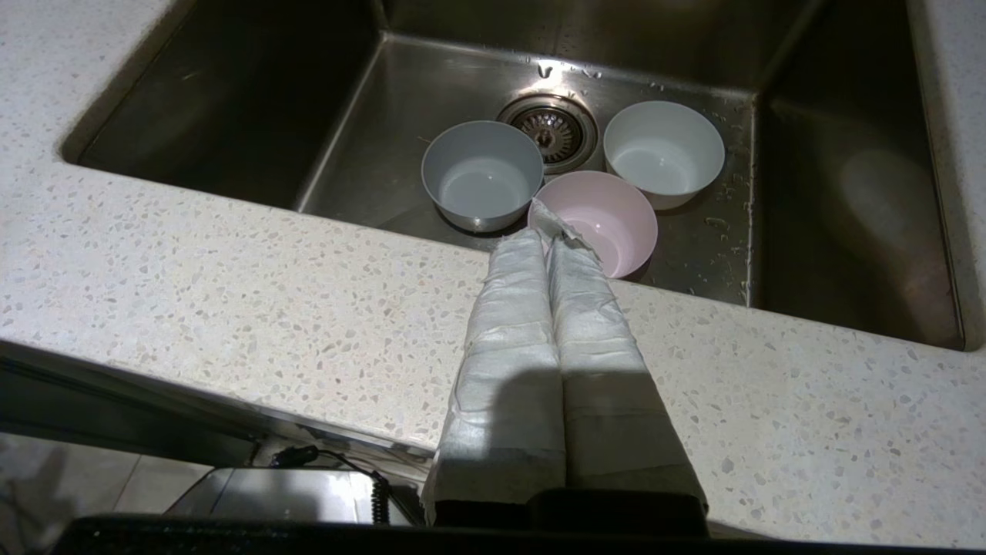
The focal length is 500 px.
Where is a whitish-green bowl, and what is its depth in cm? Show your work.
Pixel: (662, 151)
Endpoints: (621, 110), (706, 186)
Apparent size = sqrt((706 - 621)**2 + (186 - 110)**2) = 114 px
Real size ~ 12.0 cm
Depth = focal length * real size / apparent size = 500 * 12.0 / 114 = 52.6 cm
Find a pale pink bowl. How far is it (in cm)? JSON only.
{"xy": [601, 217], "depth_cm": 48.8}
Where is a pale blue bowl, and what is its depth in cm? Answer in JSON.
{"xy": [482, 173], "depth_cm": 53.0}
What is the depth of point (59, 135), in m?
0.288
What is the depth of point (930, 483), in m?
0.194
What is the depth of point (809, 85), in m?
0.454
